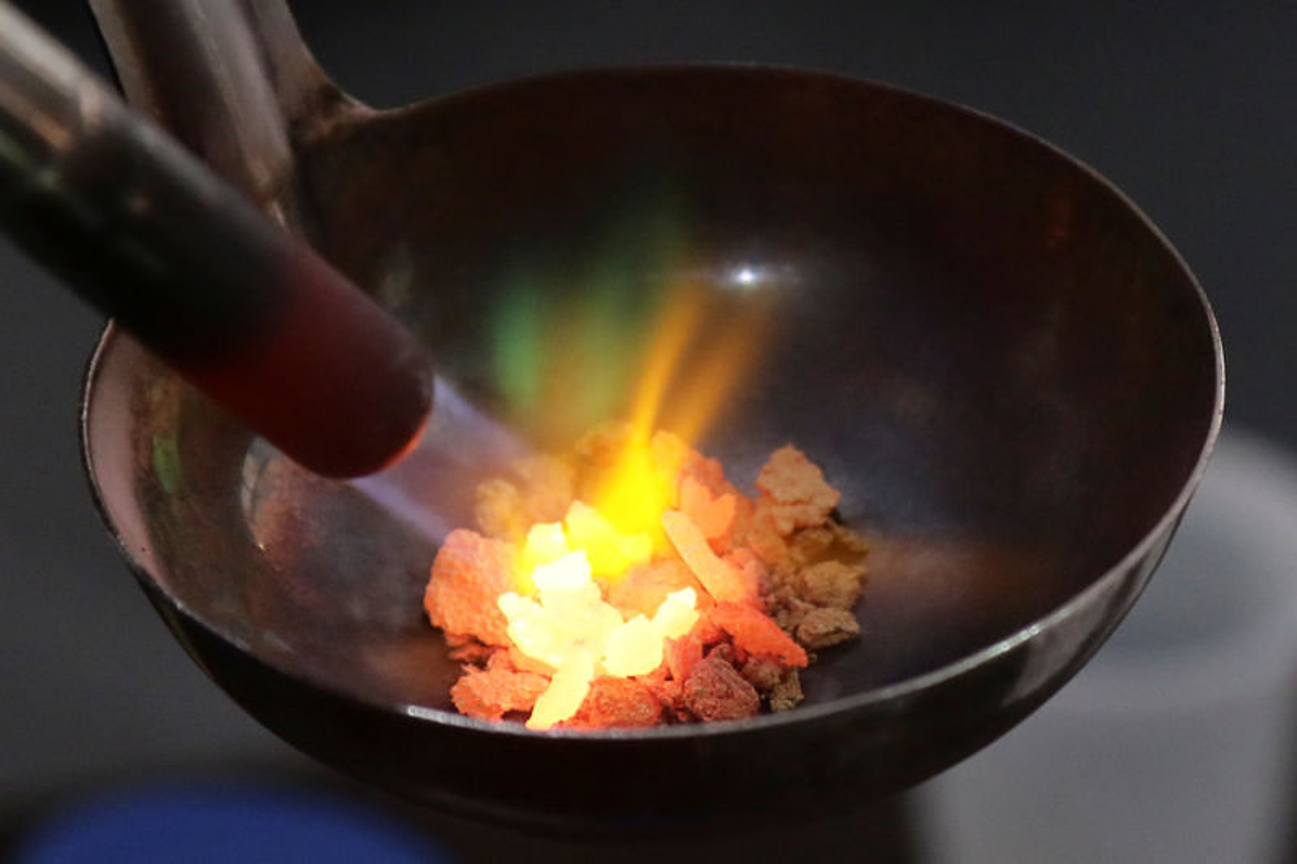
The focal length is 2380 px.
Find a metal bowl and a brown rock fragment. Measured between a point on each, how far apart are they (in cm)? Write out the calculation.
Metal bowl: at (869, 368), depth ≈ 21.4 cm
Brown rock fragment: at (795, 490), depth ≈ 20.6 cm
Offset in the image plane ≈ 1.3 cm
Depth offset = 21.4 - 20.6 = 0.8 cm
Total distance = √(offset in the image plane² + depth offset²) = √(1.3² + 0.8²) = 1.5 cm
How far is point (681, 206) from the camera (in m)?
0.221
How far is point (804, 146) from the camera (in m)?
0.214
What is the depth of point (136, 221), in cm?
15.8
